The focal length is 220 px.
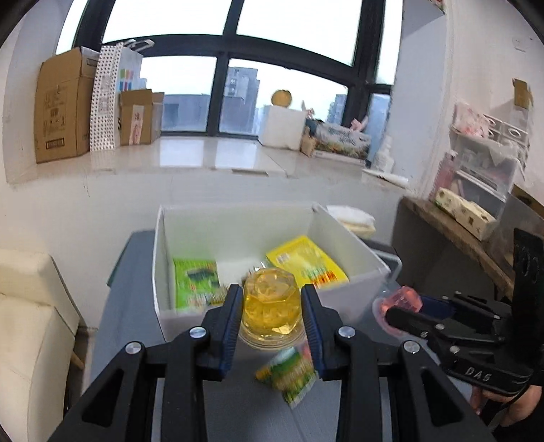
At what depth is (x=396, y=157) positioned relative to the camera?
2.647 feet

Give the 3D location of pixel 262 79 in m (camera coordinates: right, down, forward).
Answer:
(-0.044, -0.691, 0.911)

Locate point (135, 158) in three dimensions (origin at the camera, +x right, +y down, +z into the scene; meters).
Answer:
(-0.375, -0.177, 0.507)

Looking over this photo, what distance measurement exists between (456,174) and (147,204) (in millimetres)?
1110

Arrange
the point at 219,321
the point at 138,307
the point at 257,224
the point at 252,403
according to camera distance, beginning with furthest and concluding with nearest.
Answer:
the point at 257,224
the point at 138,307
the point at 252,403
the point at 219,321

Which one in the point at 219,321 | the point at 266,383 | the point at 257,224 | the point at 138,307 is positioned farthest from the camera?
the point at 257,224

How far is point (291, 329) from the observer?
113mm

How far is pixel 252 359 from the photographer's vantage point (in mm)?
241

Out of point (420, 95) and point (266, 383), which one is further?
point (420, 95)

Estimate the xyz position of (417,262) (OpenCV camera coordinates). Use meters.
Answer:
(0.797, 0.213, 0.995)

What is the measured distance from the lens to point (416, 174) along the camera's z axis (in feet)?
2.37

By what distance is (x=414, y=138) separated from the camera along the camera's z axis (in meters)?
0.71

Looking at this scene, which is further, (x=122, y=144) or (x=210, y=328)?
(x=122, y=144)

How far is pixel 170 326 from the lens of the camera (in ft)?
0.52

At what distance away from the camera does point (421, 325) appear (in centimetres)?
12.4

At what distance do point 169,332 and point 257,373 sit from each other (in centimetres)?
13.1

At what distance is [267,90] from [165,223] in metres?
0.91

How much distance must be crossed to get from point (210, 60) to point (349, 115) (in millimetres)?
773

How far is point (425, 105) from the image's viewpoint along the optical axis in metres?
0.63

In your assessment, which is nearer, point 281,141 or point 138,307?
point 138,307

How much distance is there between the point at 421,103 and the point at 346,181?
532 millimetres

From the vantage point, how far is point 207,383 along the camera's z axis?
0.651 ft

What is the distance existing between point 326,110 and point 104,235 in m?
1.15
